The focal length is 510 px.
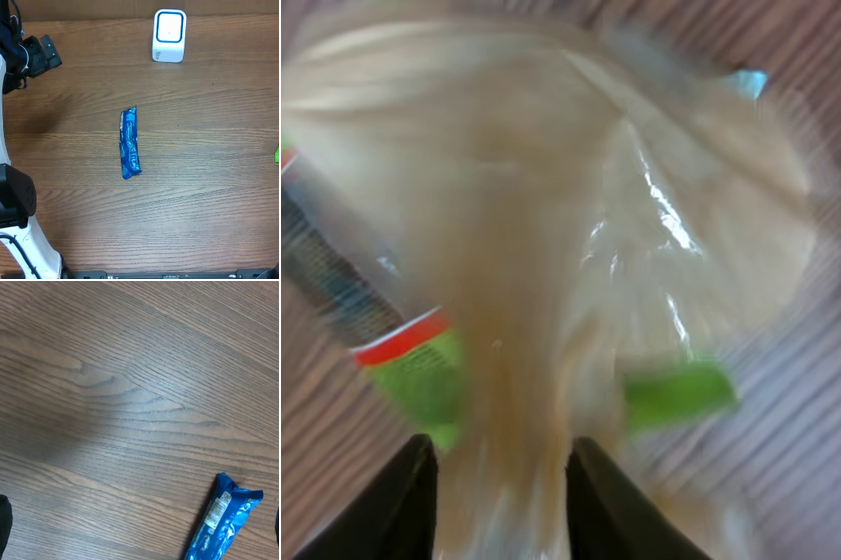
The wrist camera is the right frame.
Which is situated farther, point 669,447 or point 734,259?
point 669,447

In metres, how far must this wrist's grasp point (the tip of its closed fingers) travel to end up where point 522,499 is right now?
0.17

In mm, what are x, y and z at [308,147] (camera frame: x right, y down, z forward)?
(-105, -55, 198)

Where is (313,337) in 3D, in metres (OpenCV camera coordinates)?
(-0.117, 0.027, 0.226)

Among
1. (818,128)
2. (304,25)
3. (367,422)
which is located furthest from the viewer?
(367,422)

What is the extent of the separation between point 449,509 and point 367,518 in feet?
0.69

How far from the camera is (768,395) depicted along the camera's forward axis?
0.800 ft

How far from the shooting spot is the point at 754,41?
19.8cm

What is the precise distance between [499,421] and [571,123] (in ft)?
0.45

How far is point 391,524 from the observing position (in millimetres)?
62

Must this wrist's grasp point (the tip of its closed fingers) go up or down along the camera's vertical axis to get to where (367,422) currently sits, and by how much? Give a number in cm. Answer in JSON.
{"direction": "down", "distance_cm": 3.7}

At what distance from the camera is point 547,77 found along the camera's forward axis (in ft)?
0.64

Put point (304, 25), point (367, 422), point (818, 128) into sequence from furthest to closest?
1. point (367, 422)
2. point (818, 128)
3. point (304, 25)

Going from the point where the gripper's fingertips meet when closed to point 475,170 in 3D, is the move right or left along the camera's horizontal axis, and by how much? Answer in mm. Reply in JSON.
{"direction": "left", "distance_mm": 23}

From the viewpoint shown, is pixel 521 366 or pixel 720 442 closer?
pixel 521 366

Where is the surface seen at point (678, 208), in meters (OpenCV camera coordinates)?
(0.047, -0.029, 0.212)

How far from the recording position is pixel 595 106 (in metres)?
0.20

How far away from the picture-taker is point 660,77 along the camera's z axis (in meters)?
0.20

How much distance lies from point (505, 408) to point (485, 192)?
0.10 metres

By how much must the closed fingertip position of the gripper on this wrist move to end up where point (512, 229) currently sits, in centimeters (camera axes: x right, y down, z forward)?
(-0.9, -5.5, 11.5)

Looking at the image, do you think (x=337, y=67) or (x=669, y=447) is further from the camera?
(x=669, y=447)

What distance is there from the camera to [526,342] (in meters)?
0.23

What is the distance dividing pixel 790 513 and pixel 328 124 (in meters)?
0.28

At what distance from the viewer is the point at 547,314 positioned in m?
0.22

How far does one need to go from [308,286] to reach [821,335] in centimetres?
23.0

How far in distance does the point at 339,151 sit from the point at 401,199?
0.03 m

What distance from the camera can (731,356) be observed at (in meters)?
0.24
